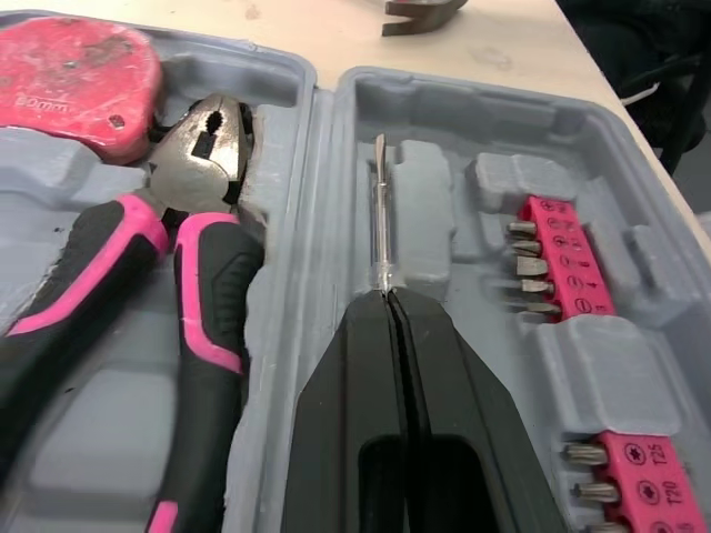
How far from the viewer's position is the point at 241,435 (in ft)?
0.283

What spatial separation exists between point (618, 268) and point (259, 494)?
11.3cm

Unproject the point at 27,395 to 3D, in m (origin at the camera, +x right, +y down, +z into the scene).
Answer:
(-0.066, 0.026, 0.086)

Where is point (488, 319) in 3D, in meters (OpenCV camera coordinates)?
(0.038, 0.015, 0.124)

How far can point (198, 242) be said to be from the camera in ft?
0.355

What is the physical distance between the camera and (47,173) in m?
0.124

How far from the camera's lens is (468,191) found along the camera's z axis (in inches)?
6.02

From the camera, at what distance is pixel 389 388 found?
0.063 meters

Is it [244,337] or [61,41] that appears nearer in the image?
[244,337]

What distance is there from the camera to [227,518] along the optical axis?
7.8cm

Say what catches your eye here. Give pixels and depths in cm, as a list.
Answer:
- slim screwdriver (380, 200): 13.0 cm
- pliers (203, 167): 13.0 cm

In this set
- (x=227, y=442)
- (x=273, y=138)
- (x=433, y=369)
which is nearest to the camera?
(x=433, y=369)

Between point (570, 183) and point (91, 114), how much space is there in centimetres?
15.8

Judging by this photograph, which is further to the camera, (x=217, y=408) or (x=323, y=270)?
(x=323, y=270)

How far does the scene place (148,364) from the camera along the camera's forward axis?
0.098 metres

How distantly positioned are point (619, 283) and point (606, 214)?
3.5 centimetres

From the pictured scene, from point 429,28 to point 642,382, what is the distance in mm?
206

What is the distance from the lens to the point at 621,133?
0.545ft
